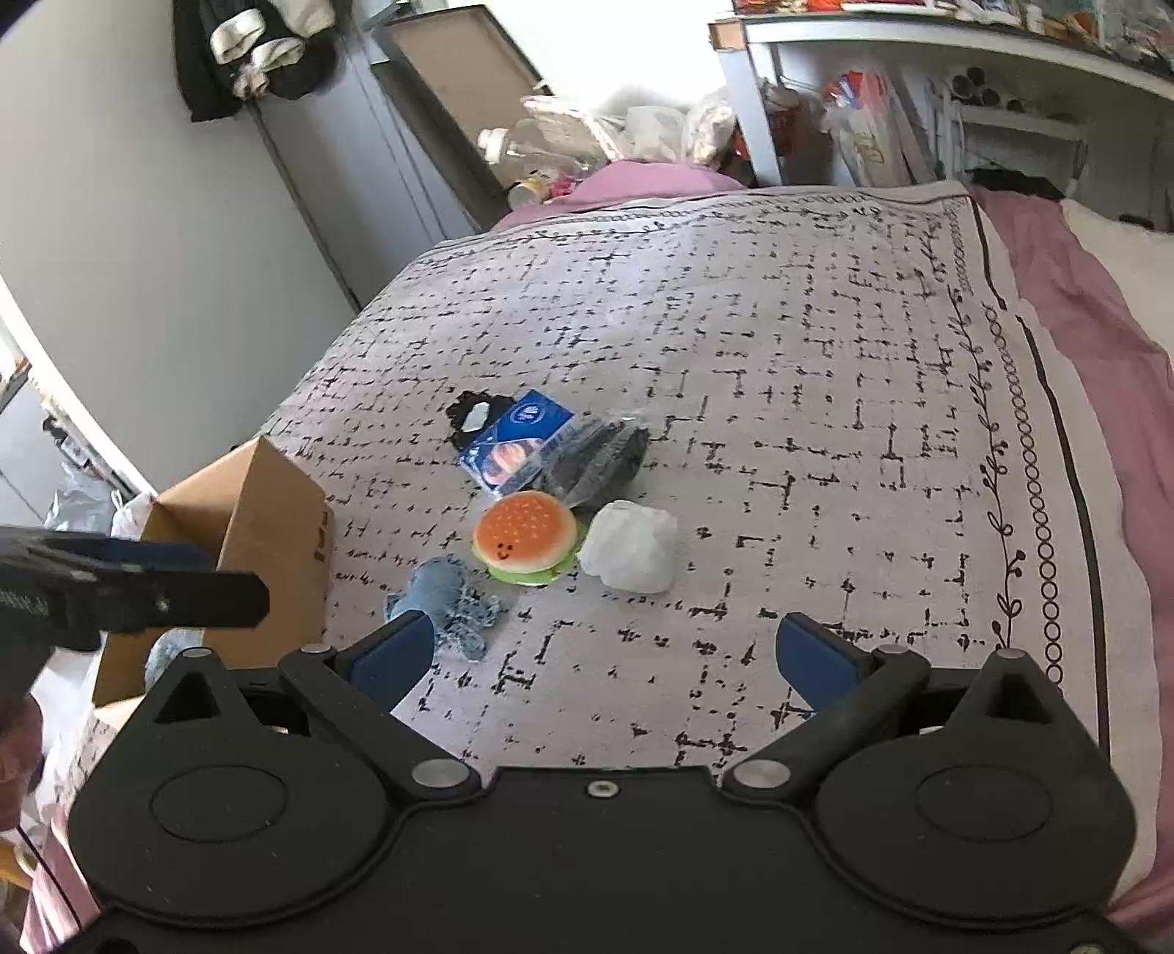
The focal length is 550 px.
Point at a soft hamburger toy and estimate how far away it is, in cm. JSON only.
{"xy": [527, 538], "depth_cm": 27.9}
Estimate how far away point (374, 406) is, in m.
0.502
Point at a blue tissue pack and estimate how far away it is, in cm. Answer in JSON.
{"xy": [503, 459], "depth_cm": 33.7}
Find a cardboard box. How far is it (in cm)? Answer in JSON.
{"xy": [258, 514], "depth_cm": 30.5}
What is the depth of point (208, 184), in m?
1.073
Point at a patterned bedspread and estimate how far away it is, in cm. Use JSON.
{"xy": [878, 452], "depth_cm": 28.3}
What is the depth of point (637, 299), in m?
0.477
